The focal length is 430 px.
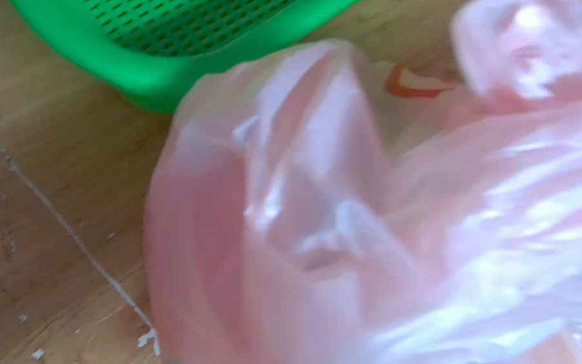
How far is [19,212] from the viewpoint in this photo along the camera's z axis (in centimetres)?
22.9

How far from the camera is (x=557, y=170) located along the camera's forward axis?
0.376 ft

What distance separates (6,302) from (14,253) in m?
0.024

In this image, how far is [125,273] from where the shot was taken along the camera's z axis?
235 mm

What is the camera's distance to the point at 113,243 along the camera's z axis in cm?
23.8

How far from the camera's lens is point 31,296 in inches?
8.61

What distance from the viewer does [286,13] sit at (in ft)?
0.658

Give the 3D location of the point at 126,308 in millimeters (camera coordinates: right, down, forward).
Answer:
(-88, 63, 229)

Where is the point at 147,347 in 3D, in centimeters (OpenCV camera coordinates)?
(-7.6, 8.1, 22.6)

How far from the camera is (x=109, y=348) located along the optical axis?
8.71 inches

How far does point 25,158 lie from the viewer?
0.239m

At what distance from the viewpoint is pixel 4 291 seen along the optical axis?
21.6cm

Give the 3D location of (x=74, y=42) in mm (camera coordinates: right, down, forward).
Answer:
(-86, -52, 168)

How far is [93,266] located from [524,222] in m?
0.206

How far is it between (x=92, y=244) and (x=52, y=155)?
0.178 feet
